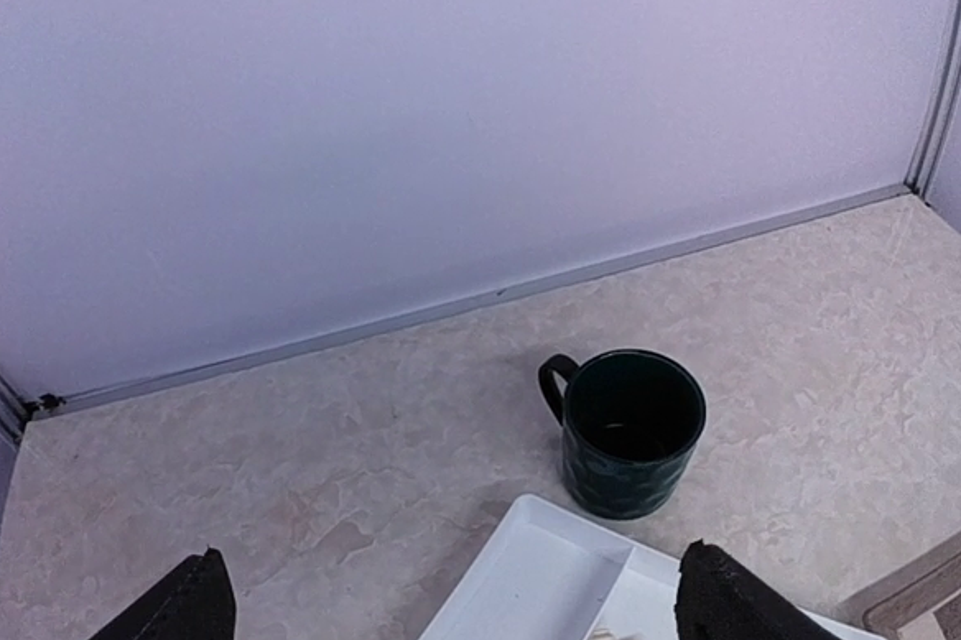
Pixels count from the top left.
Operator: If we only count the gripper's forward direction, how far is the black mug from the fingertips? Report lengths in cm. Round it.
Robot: 26
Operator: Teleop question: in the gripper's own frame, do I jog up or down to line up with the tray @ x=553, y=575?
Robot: down
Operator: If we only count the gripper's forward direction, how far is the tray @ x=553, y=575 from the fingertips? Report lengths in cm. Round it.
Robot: 17
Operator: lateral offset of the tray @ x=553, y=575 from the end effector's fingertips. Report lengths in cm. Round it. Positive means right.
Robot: 7
